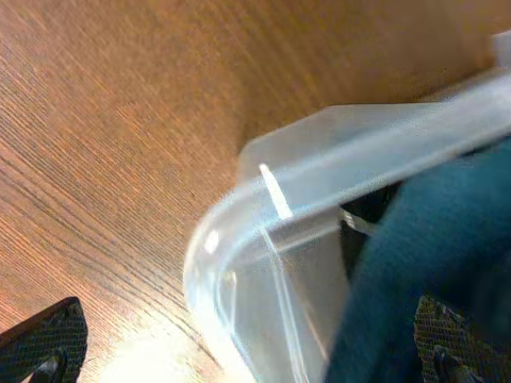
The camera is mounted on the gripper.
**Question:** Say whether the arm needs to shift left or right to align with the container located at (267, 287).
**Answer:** right

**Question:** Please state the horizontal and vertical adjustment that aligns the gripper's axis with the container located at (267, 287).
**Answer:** right: 1.1 cm, down: 9.8 cm

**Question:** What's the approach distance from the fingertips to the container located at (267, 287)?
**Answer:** 12.1 cm

